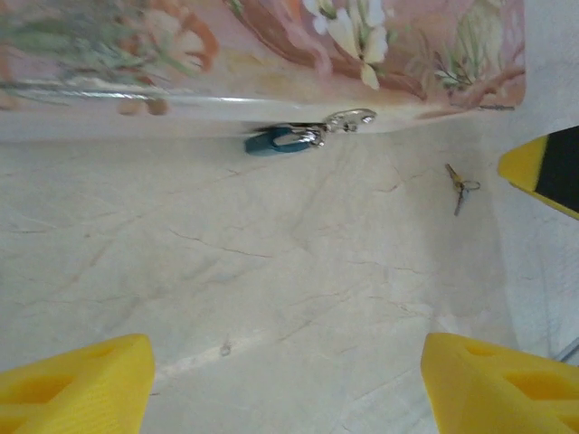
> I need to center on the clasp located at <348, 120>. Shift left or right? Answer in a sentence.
To line up with the clasp located at <348, 120>, the gripper must shift right.
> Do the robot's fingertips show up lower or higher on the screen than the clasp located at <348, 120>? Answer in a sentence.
The robot's fingertips are lower in the photo.
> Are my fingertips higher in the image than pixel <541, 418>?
Yes.
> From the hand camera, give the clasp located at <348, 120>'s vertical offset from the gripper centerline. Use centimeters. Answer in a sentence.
On the wrist cam picture, the clasp located at <348, 120> is away from where the fingers aim, vertically, by 4.7 centimetres up.
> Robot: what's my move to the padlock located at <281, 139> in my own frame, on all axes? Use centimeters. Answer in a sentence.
To bring the fingertips to the padlock located at <281, 139>, the gripper must move 0.2 centimetres to the left, 3.6 centimetres up and 8.3 centimetres forward.
